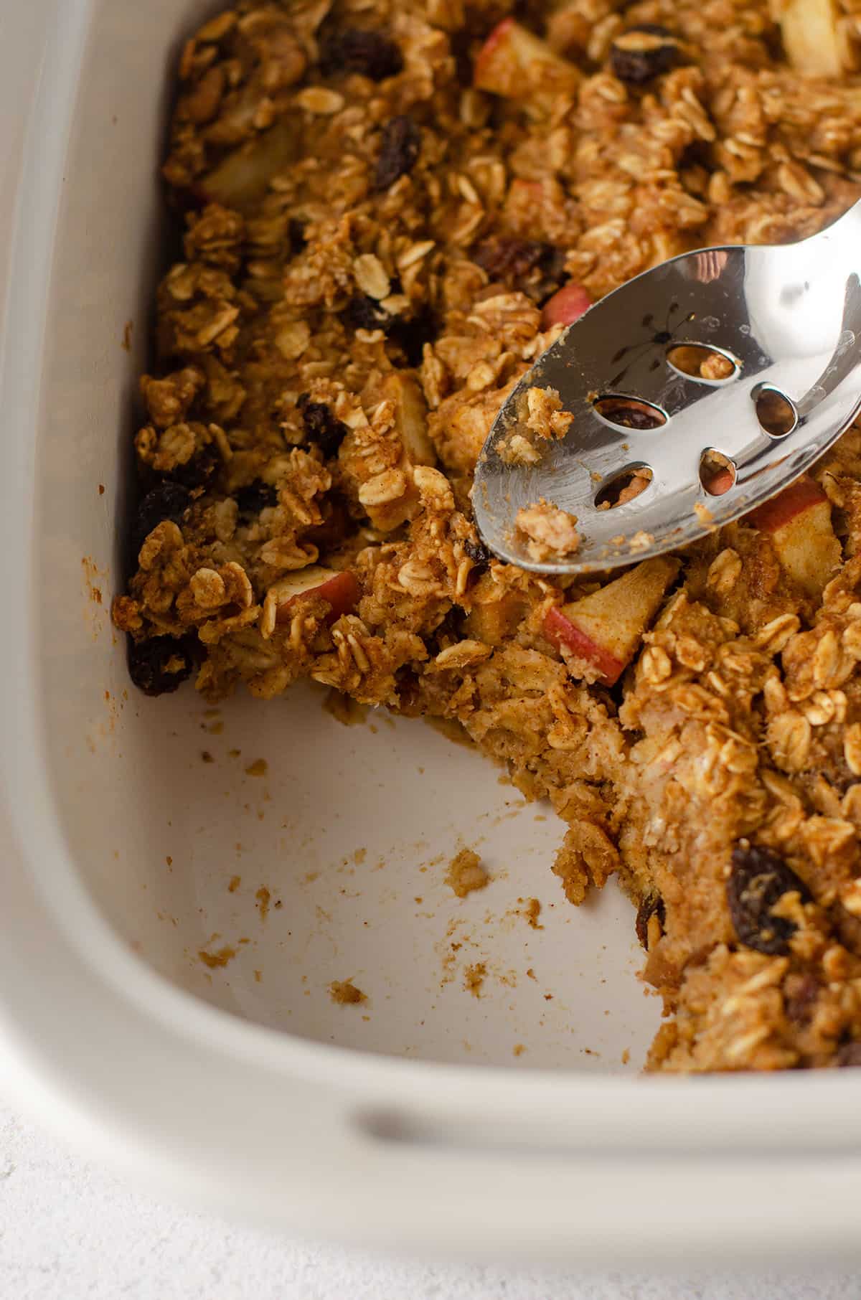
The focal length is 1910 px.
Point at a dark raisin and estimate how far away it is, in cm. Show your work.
Position in the image: (761, 897)
Edge pixels: (753, 844), (769, 953)
Apparent size = √((769 − 753)² + (953 − 844)²) = 110 px
Real size ≈ 1.4 cm
Distance from the camera = focal length × real size ÷ apparent size = 1910 × 1.4 ÷ 110 = 24.3 cm
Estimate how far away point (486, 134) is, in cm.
32.2
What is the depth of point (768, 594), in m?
0.28
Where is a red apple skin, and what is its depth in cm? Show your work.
Position in the image: (329, 592)
Edge pixels: (276, 614), (359, 587)
Apparent size = √((359 − 276)² + (614 − 587)²) = 87 px
Real size ≈ 1.3 cm
Distance from the camera = focal length × real size ÷ apparent size = 1910 × 1.3 ÷ 87 = 28.5 cm
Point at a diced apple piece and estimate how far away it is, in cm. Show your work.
Position in the image: (611, 618)
Edge pixels: (572, 651), (678, 562)
Apparent size = √((678 − 572)² + (651 − 562)²) = 138 px
Real size ≈ 2.0 cm
Distance from the camera = focal length × real size ÷ apparent size = 1910 × 2.0 ÷ 138 = 27.7 cm
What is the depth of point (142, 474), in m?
0.30
